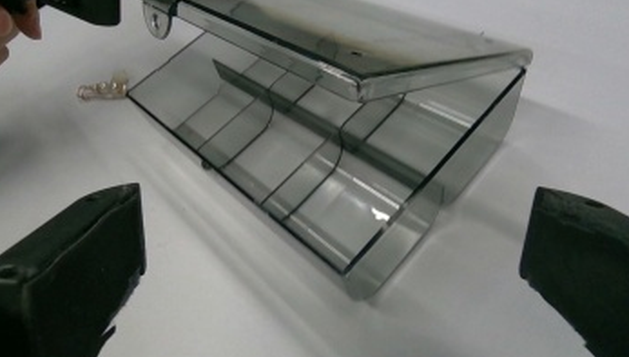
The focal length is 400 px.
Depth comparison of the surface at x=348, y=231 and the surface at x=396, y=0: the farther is the surface at x=396, y=0.
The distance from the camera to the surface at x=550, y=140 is 204 millimetres.
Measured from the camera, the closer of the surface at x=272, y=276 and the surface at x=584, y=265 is the surface at x=584, y=265.
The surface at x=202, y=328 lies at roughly 188 millimetres from the camera.
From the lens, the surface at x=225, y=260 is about 207 millimetres away.
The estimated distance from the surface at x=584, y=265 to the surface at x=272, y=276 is 143 millimetres.
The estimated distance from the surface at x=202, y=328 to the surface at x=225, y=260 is 35 millimetres.
